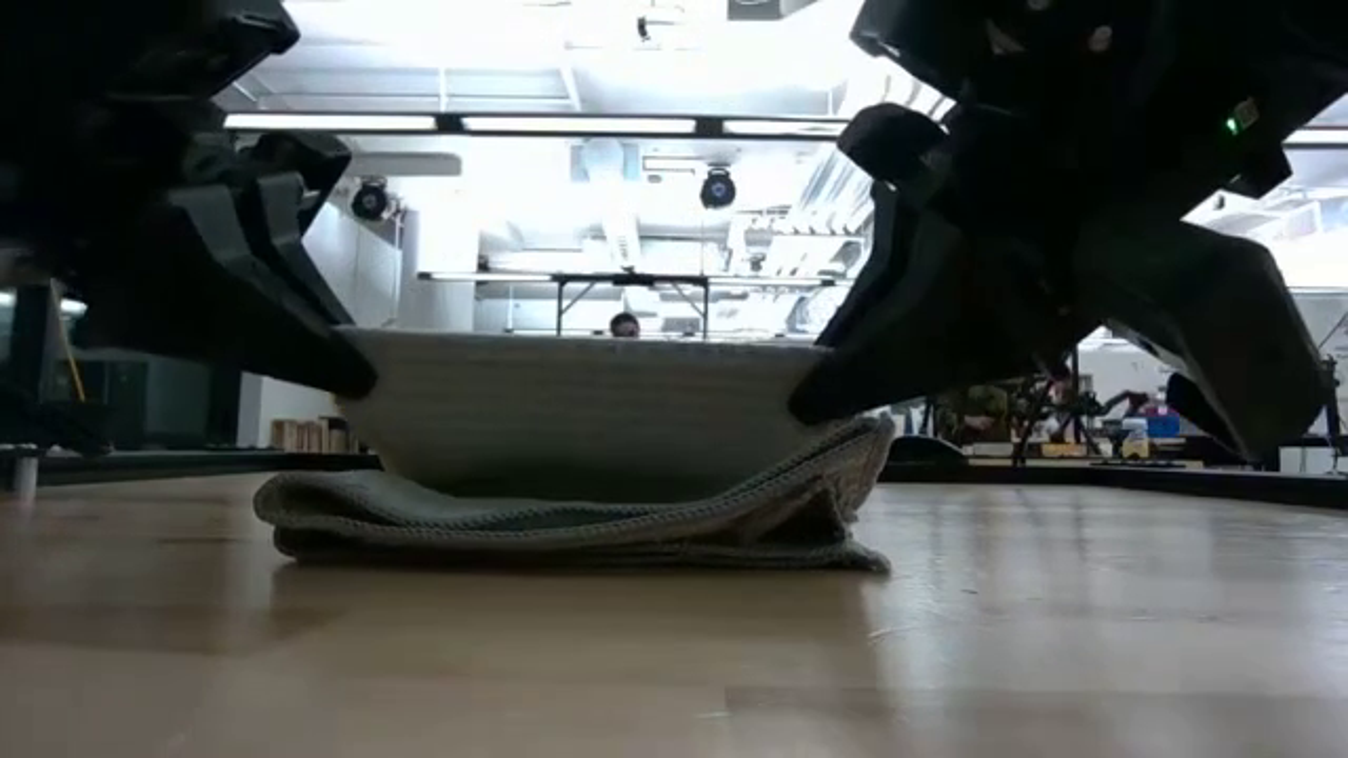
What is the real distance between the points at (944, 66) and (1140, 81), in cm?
4.9
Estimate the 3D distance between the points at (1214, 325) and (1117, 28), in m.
0.071
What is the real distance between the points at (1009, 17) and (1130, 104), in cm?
4.6
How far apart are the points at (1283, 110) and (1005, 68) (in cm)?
7.6
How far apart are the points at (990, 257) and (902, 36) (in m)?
0.059
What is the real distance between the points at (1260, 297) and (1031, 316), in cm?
6.2
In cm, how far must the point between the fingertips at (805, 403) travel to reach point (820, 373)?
1.3
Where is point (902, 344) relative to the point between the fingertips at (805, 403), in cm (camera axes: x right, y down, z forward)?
2.5, -1.9, -2.4
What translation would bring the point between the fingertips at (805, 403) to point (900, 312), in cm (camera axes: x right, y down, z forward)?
2.3, -2.8, -2.8
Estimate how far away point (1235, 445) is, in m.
0.146
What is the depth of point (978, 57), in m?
0.165
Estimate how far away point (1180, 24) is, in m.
0.167
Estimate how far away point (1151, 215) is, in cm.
13.6
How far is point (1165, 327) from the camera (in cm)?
12.8
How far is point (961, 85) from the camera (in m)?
0.191
